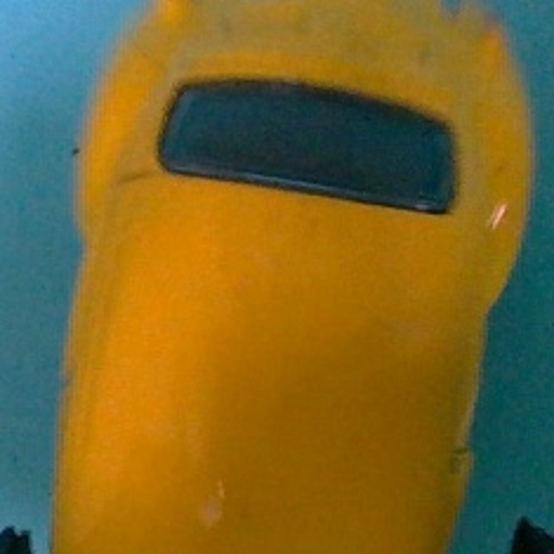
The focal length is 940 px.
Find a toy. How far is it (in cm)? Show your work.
Pixel: (302, 194)
Edge pixels: (66, 358), (467, 445)
Apparent size = sqrt((467 - 66)**2 + (445 - 358)**2) = 410 px
True size ~ 3.8 cm
Distance = focal length * true size / apparent size = 940 * 3.8 / 410 = 8.7 cm
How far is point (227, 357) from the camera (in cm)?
8.5
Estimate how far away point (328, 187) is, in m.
0.085
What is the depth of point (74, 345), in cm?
9.0
